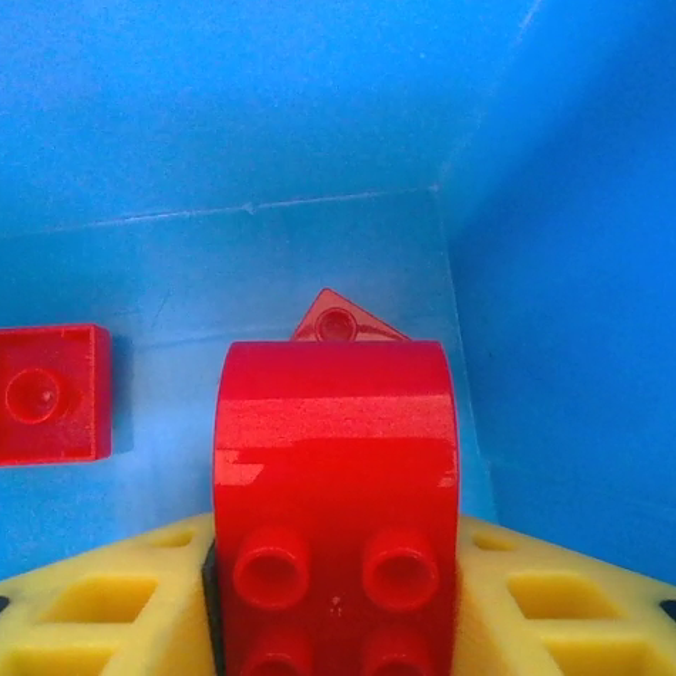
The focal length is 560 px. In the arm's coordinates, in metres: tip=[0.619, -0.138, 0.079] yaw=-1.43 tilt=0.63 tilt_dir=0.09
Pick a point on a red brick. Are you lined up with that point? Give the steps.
Red brick: at (335, 449)
Spot straight below the gripper: (332, 545)
Gap right in the picture ≈ 0.000 m
Gap up in the picture ≈ 0.016 m
Picture right, in the arm's axes = (cos(yaw), sin(yaw)) = (cos(-1.43), sin(-1.43)) = (0.140, -0.990)
Picture up, in the arm's axes = (-sin(yaw), cos(yaw)) = (0.990, 0.140)
Move = gap right × picture right + gap up × picture up = 0.000 × (0.140, -0.990) + 0.016 × (0.990, 0.140) = (0.016, 0.002) m
Goal = tip + move = (0.619, -0.138) + (0.016, 0.002) = (0.635, -0.136) m
Length of the move = √(0.016² + 0.002²) = 0.016 m
Lined up (within 0.02 m)? 0.016 < 0.02, so yes
